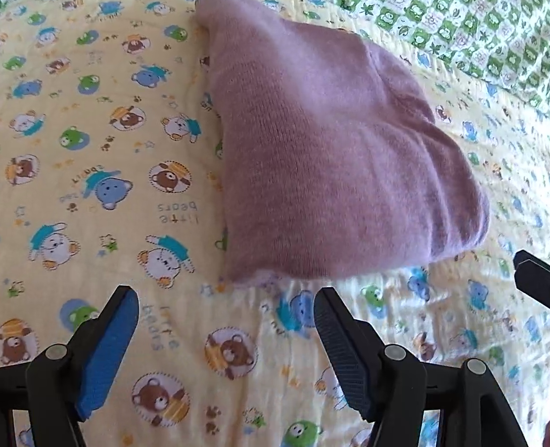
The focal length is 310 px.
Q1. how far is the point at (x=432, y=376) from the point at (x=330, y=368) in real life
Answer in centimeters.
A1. about 13 centimeters

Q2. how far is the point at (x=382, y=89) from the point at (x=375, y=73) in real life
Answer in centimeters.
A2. about 2 centimeters

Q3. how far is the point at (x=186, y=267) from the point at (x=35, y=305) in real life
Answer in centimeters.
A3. about 11 centimeters

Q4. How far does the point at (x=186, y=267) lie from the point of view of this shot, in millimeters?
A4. about 197 millimeters

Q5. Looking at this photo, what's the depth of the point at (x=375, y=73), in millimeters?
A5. about 289 millimeters

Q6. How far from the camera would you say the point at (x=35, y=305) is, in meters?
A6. about 0.14 meters

